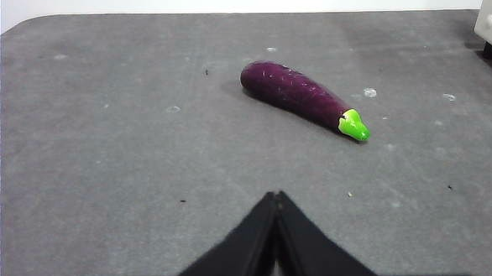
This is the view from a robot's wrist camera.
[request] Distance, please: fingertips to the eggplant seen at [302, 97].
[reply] 28.2 cm away.
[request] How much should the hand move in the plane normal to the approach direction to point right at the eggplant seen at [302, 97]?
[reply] It's 2.8 cm right and 3.9 cm down.
